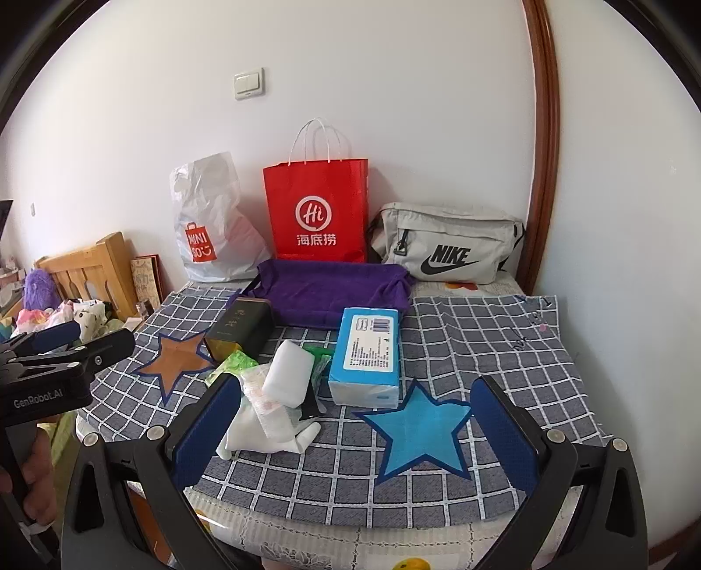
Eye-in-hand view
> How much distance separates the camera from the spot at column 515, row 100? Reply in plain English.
I'd estimate 49.0 centimetres.
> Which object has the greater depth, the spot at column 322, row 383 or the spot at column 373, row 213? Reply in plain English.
The spot at column 373, row 213, by depth.
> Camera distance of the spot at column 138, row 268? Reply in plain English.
It's roughly 80.4 centimetres from the lens.
